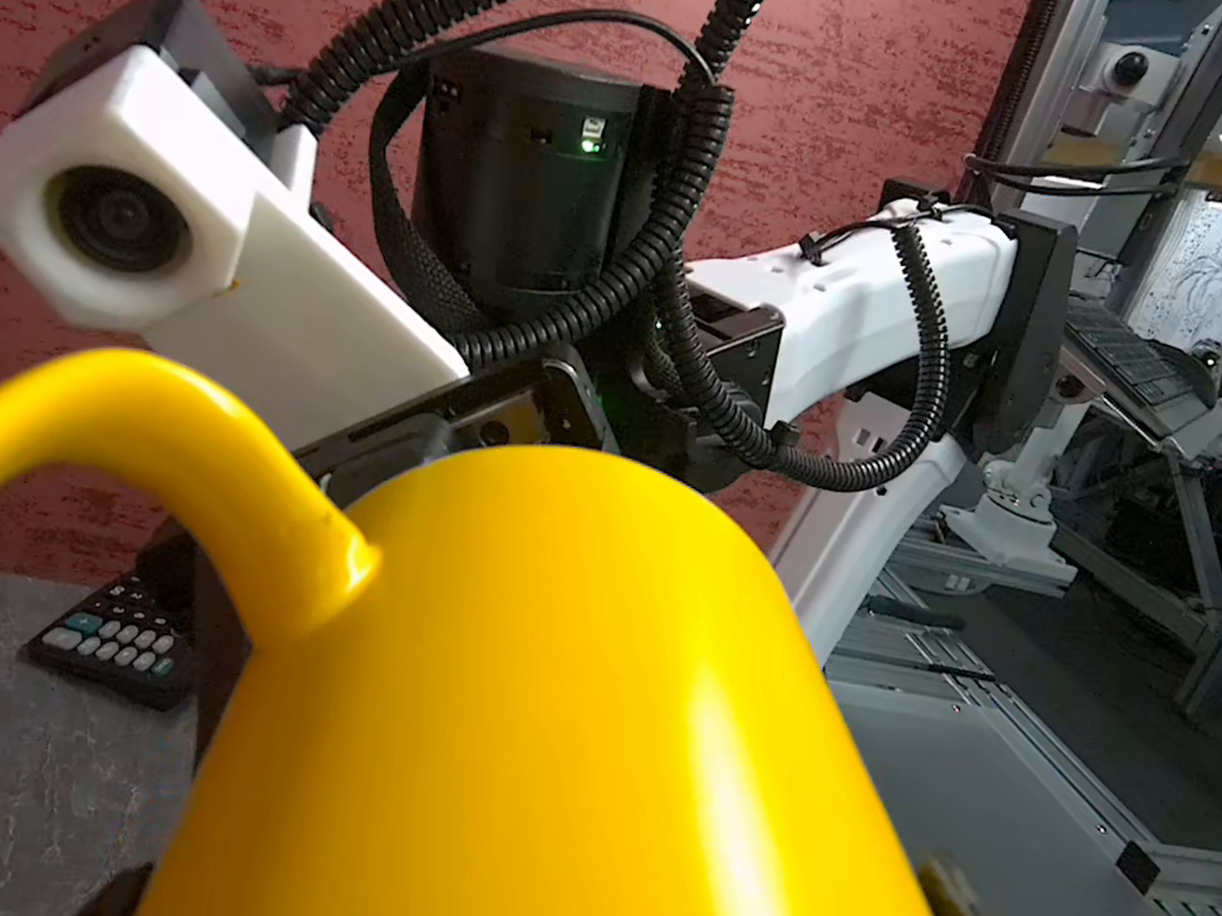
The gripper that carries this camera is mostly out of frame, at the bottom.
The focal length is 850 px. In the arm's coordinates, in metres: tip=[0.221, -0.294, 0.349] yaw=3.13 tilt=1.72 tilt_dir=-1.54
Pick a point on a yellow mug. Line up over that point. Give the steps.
Yellow mug: pixel (553, 684)
Spot straight below the gripper: below the picture
Error right in the picture ≈ -0.007 m
Error up in the picture ≈ -0.011 m (as if seen from straight overhead; perspective puts the point's pixel above the landing spot)
Picture right, in the arm's axes = (cos(yaw), sin(yaw)) = (cos(3.13), sin(3.13)) = (-1.000, 0.012)
Picture up, in the arm's axes = (-sin(yaw), cos(yaw)) = (-0.012, -1.000)
Move = error right × picture right + error up × picture up = -0.007 × (-1.000, 0.012) + (-0.011) × (-0.012, -1.000) = (0.007, 0.011) m
Goal = tip + move = (0.221, -0.294) + (0.007, 0.011) = (0.228, -0.283) m
Length of the move = √(0.007² + 0.011²) = 0.013 m
Lined up to begin with (within 0.02 m)? 0.013 < 0.02, so yes
